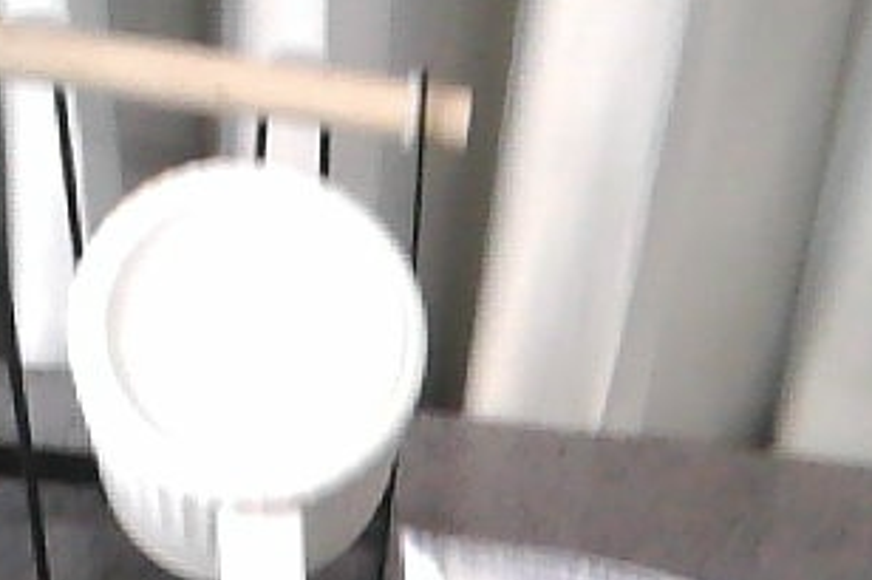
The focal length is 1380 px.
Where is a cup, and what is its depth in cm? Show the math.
Position in the image: (244, 301)
Endpoints: (165, 566), (305, 174)
Apparent size = sqrt((305 - 165)^2 + (566 - 174)^2) = 416 px
Physical size ≈ 9.9 cm
Distance = focal length * physical size / apparent size = 1380 * 9.9 / 416 = 32.8 cm
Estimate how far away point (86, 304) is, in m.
0.302
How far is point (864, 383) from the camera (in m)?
0.577
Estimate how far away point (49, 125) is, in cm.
46.5
